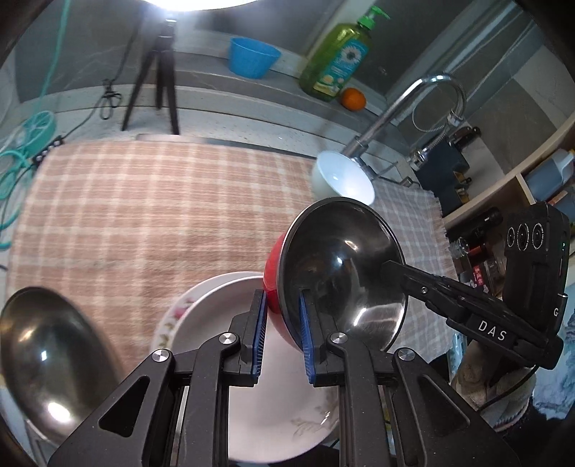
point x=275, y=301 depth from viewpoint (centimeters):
11.5
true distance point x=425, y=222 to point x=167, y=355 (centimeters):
62.8
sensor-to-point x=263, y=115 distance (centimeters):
42.6
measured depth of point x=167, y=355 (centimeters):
6.6
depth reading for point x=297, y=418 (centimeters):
17.6
